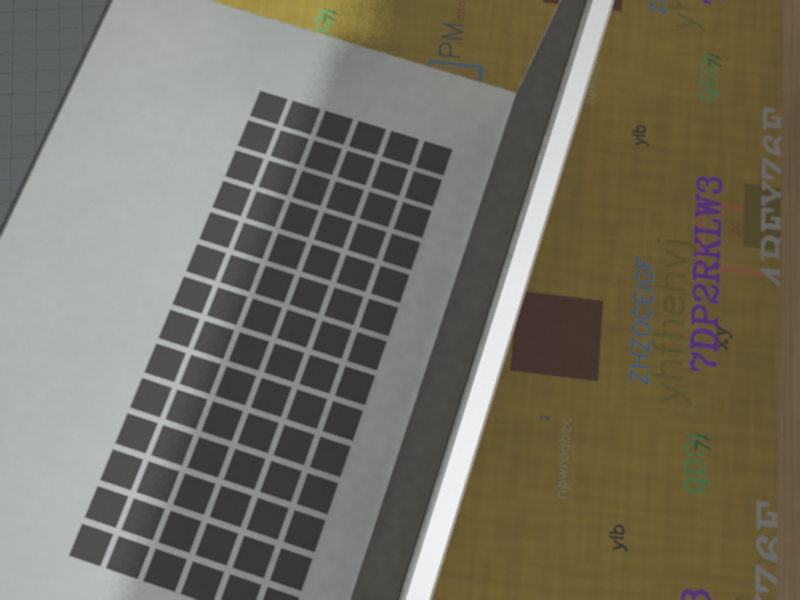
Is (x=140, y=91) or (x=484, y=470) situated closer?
(x=484, y=470)

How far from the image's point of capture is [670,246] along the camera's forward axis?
0.58 m

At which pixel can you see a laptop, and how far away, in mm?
[265, 306], 551 mm

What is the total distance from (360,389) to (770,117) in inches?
11.11

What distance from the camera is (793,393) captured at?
0.54 m

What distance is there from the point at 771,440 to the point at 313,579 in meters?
0.24

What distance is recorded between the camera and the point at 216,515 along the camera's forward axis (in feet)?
1.70

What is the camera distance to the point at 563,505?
1.761 ft

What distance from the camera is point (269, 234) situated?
563mm

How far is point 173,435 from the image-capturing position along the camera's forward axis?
1.737ft

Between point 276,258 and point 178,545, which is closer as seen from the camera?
point 178,545

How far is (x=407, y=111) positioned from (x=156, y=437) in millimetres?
220

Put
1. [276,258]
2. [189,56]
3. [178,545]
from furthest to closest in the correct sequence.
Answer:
1. [189,56]
2. [276,258]
3. [178,545]

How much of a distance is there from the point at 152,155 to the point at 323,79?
0.337 feet

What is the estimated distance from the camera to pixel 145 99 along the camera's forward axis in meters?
0.59

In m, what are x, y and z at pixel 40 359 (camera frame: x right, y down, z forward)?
(-0.182, 0.030, 0.540)

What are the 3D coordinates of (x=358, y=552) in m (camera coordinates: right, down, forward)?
(-0.020, 0.122, 0.515)

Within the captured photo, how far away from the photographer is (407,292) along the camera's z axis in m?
0.56
